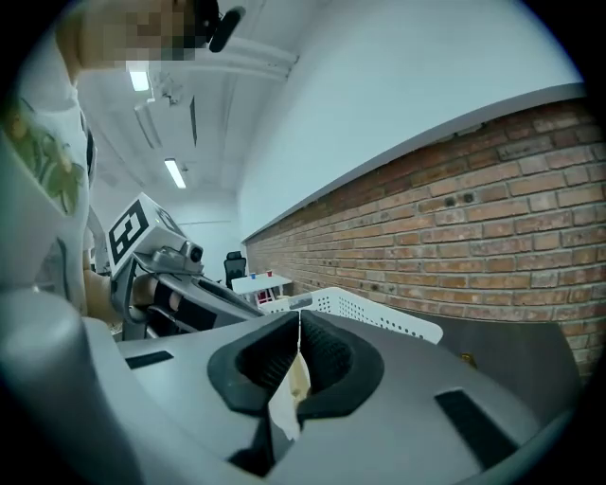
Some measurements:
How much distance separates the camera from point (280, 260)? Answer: 178.1 cm
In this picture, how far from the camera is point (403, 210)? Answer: 53.4 cm
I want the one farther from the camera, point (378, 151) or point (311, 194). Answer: point (311, 194)
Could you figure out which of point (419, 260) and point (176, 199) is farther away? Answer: point (176, 199)
